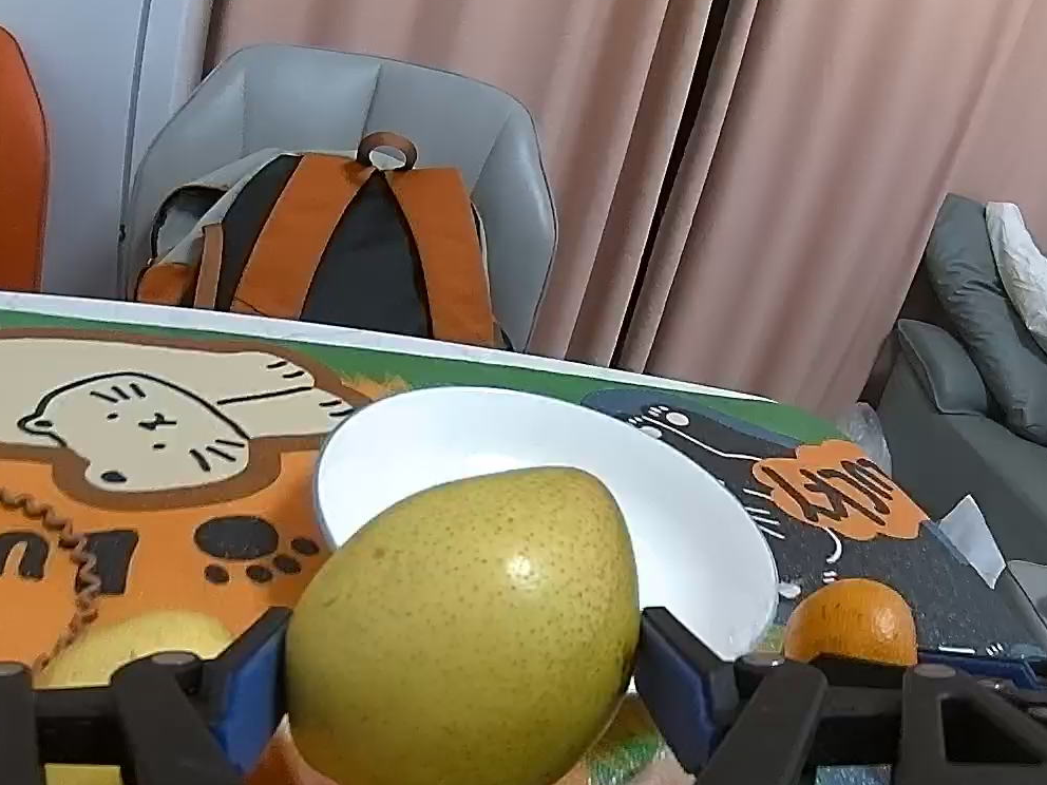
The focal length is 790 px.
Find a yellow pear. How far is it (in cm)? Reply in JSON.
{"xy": [458, 652], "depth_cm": 11.4}
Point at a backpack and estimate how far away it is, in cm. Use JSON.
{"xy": [370, 243], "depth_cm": 76.1}
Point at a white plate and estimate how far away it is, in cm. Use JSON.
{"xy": [704, 561], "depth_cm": 35.6}
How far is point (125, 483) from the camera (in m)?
0.34
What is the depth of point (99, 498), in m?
0.33
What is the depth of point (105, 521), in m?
0.31
